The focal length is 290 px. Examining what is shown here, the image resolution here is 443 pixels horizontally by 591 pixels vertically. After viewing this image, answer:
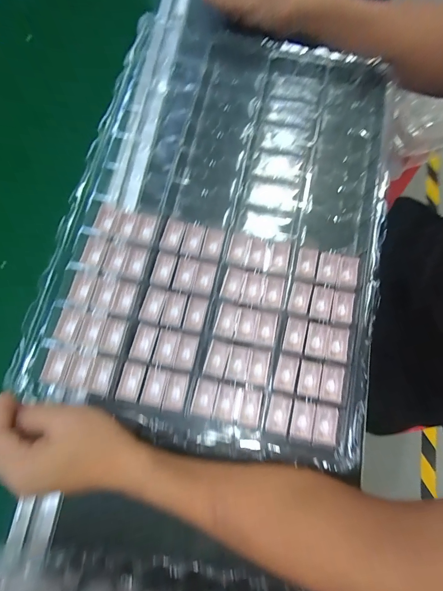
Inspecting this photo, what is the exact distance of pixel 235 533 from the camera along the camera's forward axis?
22.3cm

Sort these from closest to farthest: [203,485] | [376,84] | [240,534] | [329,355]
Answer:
1. [240,534]
2. [203,485]
3. [329,355]
4. [376,84]

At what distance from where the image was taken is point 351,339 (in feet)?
0.961

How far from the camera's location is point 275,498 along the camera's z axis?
0.770 feet

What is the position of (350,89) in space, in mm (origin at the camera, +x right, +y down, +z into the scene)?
(174, -272, 389)

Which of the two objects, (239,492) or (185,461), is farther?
(185,461)

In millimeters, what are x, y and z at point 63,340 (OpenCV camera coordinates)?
(-165, 49, 314)

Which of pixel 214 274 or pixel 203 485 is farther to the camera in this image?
pixel 214 274

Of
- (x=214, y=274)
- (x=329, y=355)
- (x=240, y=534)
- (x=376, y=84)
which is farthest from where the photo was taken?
(x=376, y=84)

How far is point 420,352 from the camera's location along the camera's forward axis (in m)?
0.342

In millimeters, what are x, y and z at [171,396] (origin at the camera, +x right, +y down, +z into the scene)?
(-50, 107, 300)

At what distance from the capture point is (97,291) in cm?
33.5

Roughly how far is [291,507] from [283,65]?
51.1 centimetres

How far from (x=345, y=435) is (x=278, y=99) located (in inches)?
17.03

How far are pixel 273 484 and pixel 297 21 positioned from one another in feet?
1.784

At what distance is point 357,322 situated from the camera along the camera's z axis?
296 mm

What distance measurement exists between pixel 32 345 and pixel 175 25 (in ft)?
1.525

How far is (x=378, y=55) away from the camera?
0.377 m

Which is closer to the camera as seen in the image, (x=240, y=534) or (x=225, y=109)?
(x=240, y=534)

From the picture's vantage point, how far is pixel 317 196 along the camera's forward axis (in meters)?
0.360

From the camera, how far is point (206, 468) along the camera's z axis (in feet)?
0.861

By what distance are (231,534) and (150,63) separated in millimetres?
548

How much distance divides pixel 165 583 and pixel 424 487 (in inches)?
40.92
